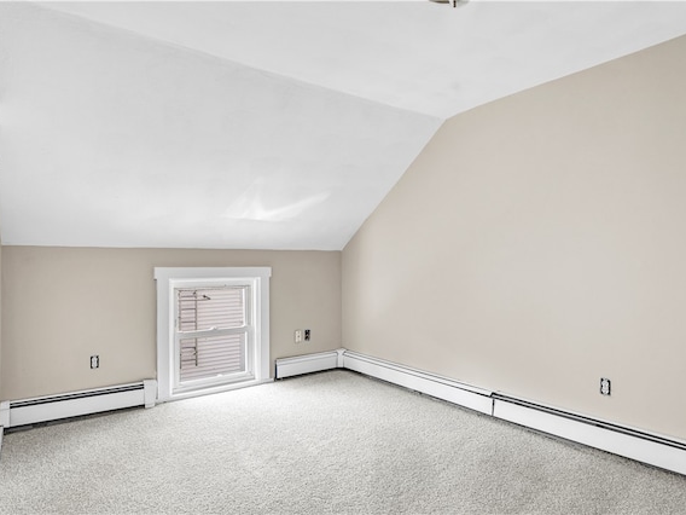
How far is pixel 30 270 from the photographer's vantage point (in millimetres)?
3320

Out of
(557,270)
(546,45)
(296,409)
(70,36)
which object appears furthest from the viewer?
(296,409)

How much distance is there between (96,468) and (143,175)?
1825mm

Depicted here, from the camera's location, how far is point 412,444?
9.81ft

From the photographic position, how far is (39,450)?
286 centimetres

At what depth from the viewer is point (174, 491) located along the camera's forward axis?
2390mm

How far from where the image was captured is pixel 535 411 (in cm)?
320

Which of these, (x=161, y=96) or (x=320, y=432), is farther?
(x=320, y=432)

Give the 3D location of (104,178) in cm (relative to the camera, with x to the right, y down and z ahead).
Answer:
(-158, -52, 303)

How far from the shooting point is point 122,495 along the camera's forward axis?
2353 millimetres

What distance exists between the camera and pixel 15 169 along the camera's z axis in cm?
277

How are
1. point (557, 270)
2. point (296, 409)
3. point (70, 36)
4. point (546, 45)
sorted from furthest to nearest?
point (296, 409), point (557, 270), point (546, 45), point (70, 36)

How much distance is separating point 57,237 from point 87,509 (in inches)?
77.7

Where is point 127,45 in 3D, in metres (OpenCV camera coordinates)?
(-1.07, -1.05, 2.28)

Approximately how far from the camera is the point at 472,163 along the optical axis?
364cm

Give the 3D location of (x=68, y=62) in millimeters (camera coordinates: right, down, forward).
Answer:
(-1341, -952, 2241)

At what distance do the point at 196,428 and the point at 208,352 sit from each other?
5.50 ft

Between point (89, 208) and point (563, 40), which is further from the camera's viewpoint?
point (89, 208)

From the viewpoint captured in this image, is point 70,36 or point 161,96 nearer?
point 70,36

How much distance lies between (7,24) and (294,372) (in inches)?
139

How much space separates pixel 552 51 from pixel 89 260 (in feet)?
11.5

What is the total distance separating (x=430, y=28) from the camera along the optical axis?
7.59 ft

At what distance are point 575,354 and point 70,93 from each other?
3.36m
